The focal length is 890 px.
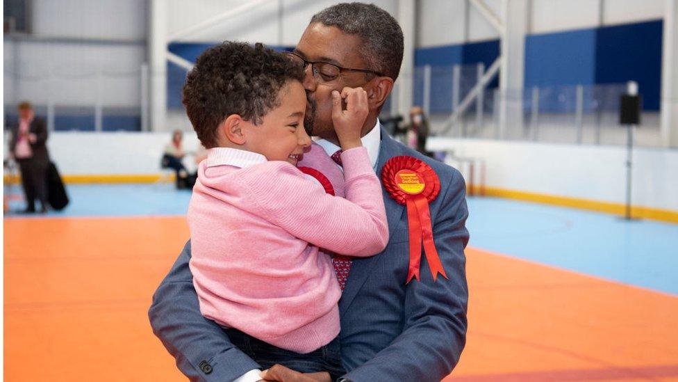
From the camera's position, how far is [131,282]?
24.2ft

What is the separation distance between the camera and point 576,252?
368 inches

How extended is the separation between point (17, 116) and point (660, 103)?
1255 centimetres

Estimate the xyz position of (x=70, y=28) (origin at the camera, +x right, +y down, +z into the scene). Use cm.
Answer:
(-638, -385, 2122)

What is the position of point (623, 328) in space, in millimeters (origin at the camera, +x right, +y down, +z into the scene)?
(1901, 919, 5965)

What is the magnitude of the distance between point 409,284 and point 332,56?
51 cm

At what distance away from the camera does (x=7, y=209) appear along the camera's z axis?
12.9 m

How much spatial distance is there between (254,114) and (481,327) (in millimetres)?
4526

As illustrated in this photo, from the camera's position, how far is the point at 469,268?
8.21 m

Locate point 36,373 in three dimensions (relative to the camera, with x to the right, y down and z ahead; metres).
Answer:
(-1.65, 0.99, 4.87)

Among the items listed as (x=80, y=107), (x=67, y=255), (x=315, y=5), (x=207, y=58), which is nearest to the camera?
(x=207, y=58)

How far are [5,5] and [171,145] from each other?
22.2 feet

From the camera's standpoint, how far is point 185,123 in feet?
65.1

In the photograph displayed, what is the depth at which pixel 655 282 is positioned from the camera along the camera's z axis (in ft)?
25.2

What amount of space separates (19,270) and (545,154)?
31.3 ft

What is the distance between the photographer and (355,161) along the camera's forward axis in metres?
1.80

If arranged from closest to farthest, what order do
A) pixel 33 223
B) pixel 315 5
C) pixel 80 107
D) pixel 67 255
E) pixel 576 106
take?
pixel 67 255
pixel 33 223
pixel 576 106
pixel 80 107
pixel 315 5

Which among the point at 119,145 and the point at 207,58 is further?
the point at 119,145

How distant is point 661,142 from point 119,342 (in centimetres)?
1157

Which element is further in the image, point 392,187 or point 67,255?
point 67,255

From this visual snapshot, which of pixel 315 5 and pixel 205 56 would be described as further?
pixel 315 5

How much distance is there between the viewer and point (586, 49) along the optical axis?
17.7 m

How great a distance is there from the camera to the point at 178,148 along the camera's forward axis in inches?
663
